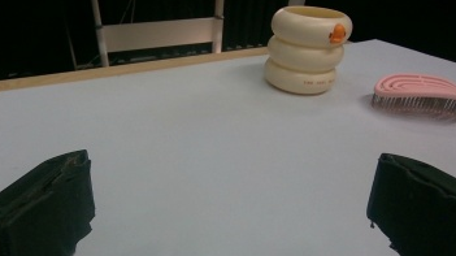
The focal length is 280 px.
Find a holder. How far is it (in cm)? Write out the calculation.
Pixel: (308, 48)
Edge pixels: (268, 43), (342, 56)
Size in pixels = √((342 − 268)² + (56 − 43)²) = 75 px
Real size ≈ 9.8 cm
Distance = focal length × real size ÷ size in pixels = 280 × 9.8 ÷ 75 = 36.6 cm
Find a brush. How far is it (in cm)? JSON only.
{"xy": [422, 94], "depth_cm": 34.6}
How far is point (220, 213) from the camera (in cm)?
21.8
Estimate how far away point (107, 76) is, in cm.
44.6
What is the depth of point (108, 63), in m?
1.728
